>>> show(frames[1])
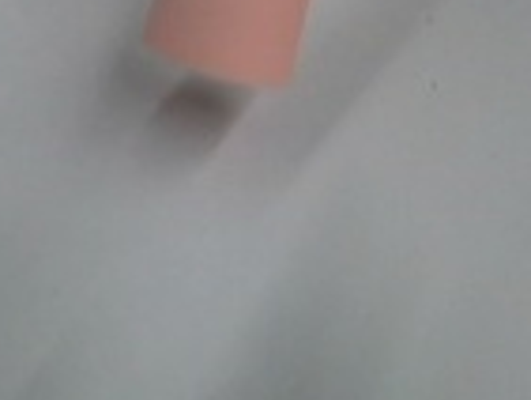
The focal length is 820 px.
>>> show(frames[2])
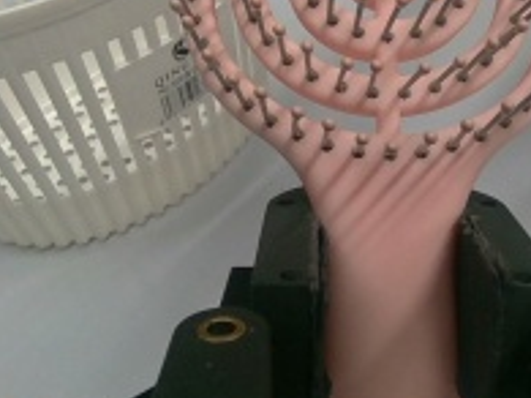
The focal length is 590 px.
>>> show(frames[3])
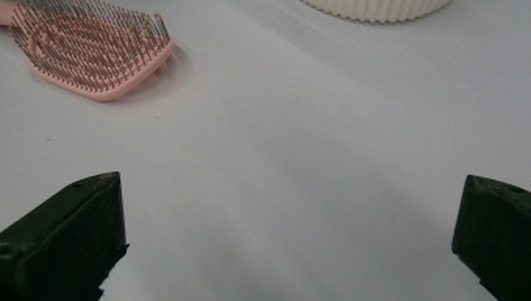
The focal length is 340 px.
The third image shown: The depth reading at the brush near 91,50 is 237 millimetres.
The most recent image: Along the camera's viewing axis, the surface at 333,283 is 144 millimetres out.
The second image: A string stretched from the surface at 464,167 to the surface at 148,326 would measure 155 millimetres.
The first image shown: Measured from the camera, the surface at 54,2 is 190 millimetres away.
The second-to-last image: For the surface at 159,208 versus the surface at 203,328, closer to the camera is the surface at 203,328.
